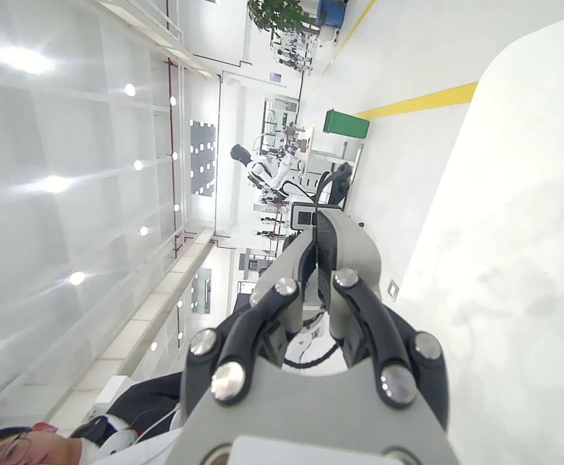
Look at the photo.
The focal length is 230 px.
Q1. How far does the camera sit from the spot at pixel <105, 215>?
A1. 512.1 centimeters

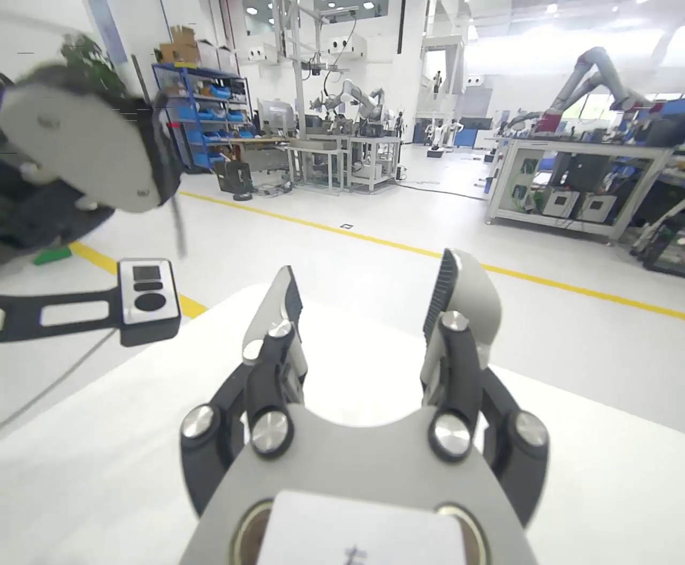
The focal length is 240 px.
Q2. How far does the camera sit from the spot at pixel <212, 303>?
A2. 149.5 centimeters

